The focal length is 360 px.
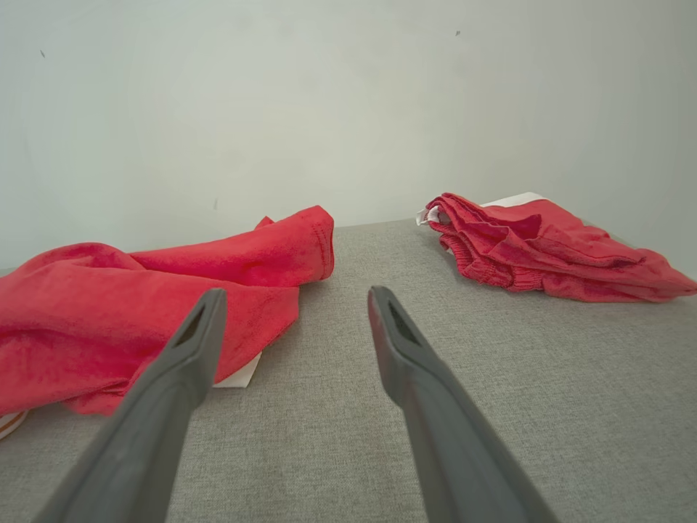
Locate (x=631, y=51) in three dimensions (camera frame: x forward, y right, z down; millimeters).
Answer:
(549, 402, -298)

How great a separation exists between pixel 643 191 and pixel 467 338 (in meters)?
0.600

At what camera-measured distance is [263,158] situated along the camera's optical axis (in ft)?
1.779

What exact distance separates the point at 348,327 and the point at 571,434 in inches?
5.52

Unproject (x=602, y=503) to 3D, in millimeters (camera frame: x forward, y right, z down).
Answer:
(156, 113, 107)

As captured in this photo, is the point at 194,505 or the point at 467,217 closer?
the point at 194,505

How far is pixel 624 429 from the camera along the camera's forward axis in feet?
0.615

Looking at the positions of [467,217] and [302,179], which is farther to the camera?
[302,179]

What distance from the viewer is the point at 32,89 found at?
0.458 metres

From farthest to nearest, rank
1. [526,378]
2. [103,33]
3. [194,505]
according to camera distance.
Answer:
[103,33]
[526,378]
[194,505]

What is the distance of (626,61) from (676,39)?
0.252 feet

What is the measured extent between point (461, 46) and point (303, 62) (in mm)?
217

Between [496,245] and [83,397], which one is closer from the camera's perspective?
[83,397]

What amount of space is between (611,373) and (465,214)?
15.8 cm

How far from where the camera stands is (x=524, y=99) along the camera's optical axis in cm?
55.8

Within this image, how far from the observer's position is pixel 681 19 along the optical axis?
0.538 m

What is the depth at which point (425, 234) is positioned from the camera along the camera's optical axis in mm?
401

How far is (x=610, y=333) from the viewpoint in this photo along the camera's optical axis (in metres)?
0.251

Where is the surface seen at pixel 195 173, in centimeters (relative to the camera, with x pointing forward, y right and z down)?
(53.7, -23.8, -13.8)

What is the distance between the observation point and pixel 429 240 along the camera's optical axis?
388 millimetres

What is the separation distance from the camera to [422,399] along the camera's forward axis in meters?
0.075

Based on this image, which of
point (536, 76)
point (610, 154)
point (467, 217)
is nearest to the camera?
point (467, 217)

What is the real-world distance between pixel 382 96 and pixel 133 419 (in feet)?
1.797
